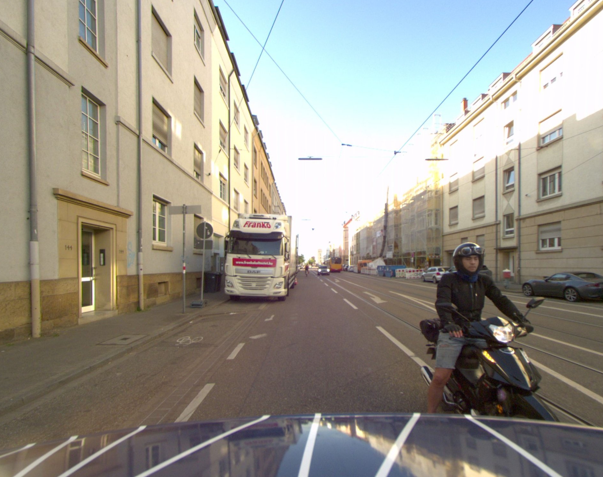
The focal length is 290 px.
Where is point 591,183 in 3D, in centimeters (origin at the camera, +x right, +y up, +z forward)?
(1500, 280, 1452)

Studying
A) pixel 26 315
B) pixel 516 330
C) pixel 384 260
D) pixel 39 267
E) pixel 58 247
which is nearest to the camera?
pixel 516 330

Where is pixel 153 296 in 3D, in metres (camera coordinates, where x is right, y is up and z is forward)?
(-5.05, -2.02, 10.20)

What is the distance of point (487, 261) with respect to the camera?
2278 cm

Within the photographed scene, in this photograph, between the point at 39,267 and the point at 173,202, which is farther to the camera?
the point at 173,202

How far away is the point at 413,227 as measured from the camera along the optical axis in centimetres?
3447

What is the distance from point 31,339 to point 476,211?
28497mm

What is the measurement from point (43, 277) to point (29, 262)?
0.54 metres

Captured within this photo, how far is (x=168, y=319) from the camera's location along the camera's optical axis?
8.52 m

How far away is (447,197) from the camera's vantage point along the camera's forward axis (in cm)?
3014

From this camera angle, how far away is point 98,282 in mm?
8073

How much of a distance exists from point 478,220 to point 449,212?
521cm

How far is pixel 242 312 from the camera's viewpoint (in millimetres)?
10140

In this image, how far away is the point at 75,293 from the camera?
22.6 feet

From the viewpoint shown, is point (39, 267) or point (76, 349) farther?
point (39, 267)

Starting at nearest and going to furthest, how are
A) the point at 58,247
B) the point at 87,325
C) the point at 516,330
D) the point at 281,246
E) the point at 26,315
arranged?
the point at 516,330 < the point at 26,315 < the point at 58,247 < the point at 87,325 < the point at 281,246

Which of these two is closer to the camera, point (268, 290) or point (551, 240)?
point (268, 290)

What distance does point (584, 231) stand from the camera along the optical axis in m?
14.6

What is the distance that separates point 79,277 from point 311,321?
5.86m

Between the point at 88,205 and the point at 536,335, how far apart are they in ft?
28.6

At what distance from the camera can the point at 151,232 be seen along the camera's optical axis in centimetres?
1064

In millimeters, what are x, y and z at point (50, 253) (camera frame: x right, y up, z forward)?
(-5155, -338, 6359)

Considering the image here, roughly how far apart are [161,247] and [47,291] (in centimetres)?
530
